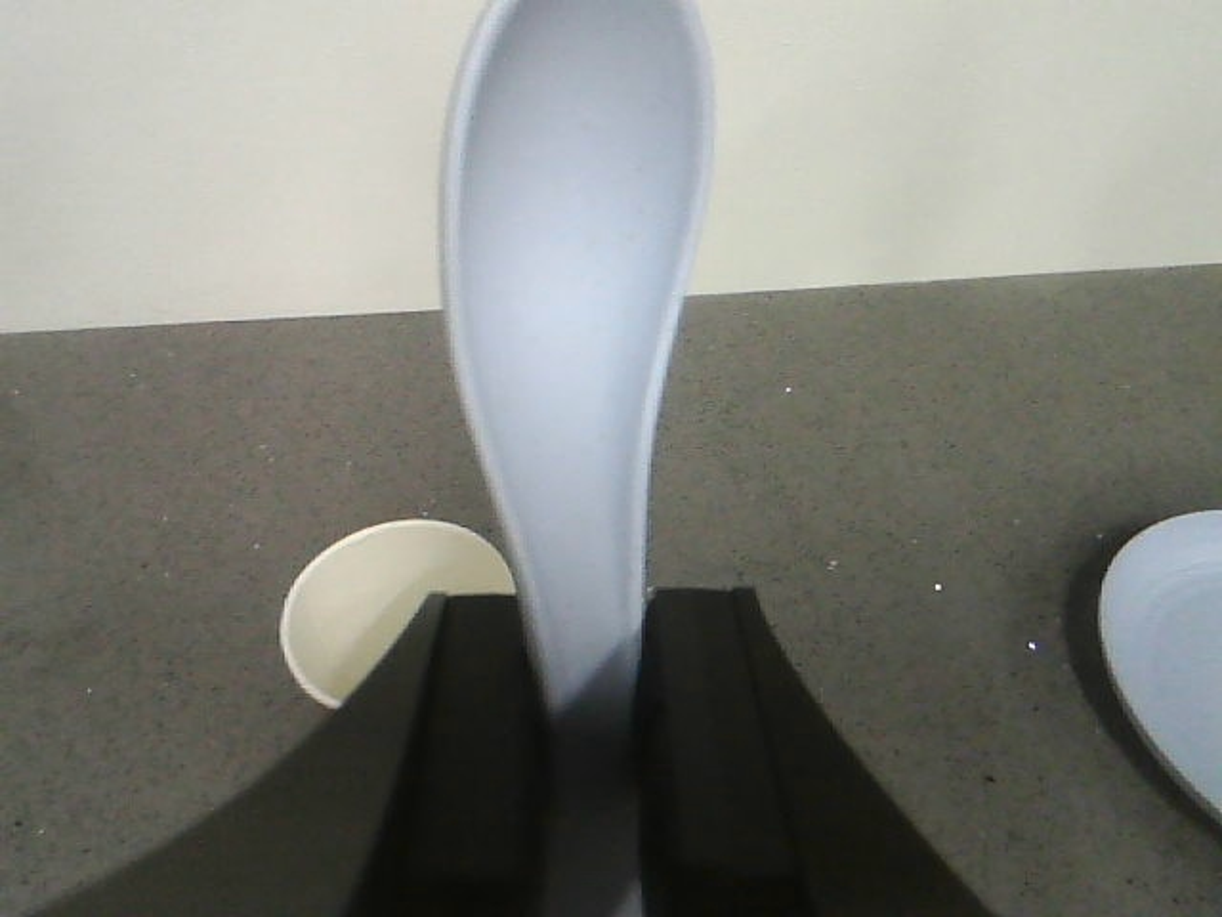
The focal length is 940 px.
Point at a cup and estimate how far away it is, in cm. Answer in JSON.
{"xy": [392, 602], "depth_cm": 41.9}
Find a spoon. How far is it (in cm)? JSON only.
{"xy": [575, 287], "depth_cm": 11.0}
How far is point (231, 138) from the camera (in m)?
0.618
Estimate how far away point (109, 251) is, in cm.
66.1
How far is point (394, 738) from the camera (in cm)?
8.3
